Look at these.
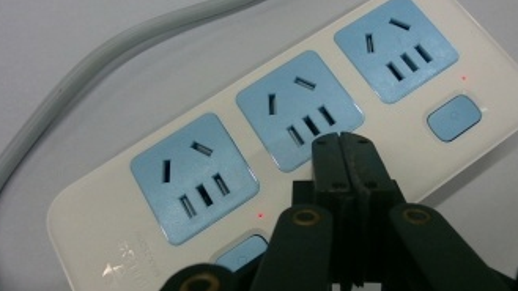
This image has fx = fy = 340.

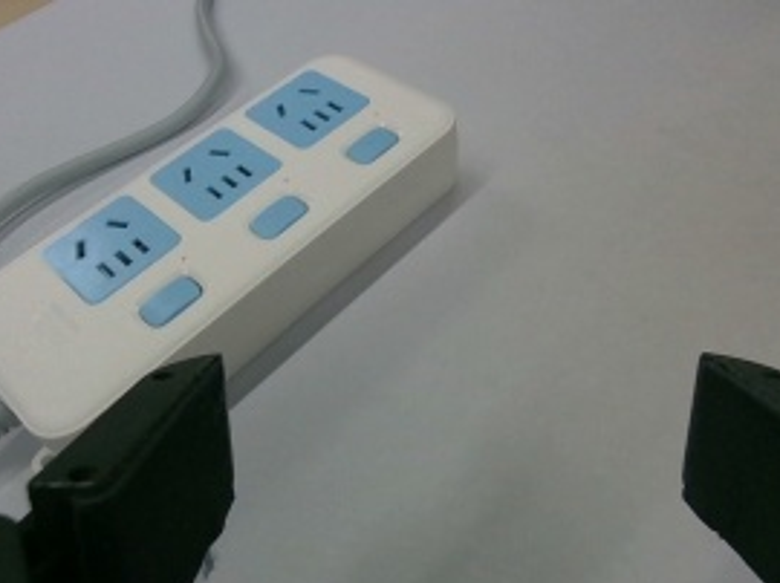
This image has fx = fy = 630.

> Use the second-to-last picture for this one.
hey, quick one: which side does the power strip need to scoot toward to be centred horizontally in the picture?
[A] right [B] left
B
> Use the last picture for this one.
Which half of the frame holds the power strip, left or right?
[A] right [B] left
B
